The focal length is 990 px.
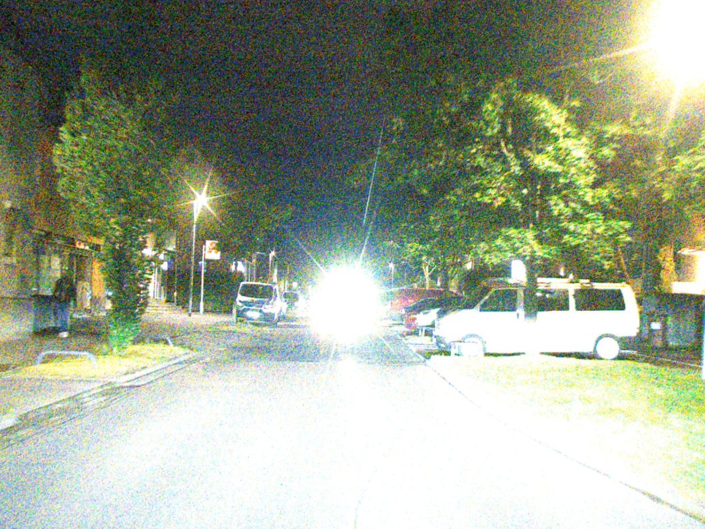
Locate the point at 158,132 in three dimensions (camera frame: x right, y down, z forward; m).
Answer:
(-4.12, -2.68, 21.27)

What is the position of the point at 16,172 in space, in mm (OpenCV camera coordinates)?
(-8615, -2244, 25721)

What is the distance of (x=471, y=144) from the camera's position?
1030 inches

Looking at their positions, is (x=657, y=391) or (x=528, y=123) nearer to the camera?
(x=657, y=391)

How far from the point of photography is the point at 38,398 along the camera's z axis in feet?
45.1

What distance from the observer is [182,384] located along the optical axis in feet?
55.2

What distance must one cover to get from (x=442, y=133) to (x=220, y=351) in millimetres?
9193

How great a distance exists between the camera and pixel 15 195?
84.4 feet

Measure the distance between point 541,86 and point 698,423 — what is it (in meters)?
13.4

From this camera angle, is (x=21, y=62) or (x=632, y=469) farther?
(x=21, y=62)

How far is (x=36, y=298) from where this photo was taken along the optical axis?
1264 inches

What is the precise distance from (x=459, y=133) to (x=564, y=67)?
4552 millimetres

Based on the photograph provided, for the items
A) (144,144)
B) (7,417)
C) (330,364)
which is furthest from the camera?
(330,364)

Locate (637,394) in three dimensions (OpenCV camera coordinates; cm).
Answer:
(425, 184, 1460)

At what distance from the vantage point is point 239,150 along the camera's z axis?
134 feet

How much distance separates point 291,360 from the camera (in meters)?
24.0

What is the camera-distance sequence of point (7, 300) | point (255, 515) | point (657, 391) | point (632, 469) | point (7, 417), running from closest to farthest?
point (255, 515) → point (632, 469) → point (7, 417) → point (657, 391) → point (7, 300)

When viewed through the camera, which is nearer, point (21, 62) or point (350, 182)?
point (350, 182)

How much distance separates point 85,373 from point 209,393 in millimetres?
2786

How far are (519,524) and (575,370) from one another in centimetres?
1305

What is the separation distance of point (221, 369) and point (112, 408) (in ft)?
22.3

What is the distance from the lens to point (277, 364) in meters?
22.4

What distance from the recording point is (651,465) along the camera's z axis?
8670 millimetres
